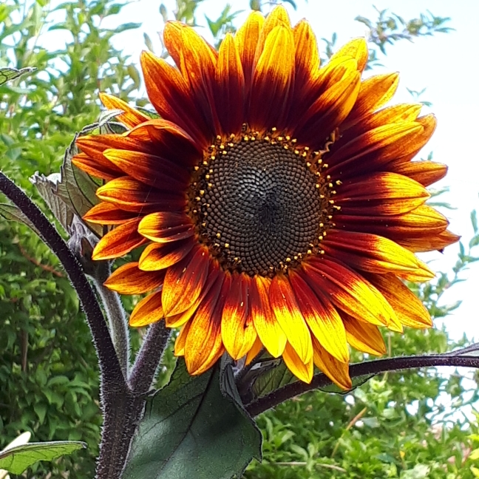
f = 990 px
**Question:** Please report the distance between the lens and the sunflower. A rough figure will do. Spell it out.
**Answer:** fifteen inches

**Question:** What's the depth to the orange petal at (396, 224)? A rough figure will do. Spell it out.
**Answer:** fifteen inches

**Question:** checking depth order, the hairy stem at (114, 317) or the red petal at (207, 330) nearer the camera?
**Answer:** the red petal

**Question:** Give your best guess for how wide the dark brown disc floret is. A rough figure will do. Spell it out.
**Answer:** two inches

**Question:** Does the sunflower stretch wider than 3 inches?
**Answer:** yep

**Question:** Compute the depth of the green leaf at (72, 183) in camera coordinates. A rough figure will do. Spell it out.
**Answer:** sixteen inches

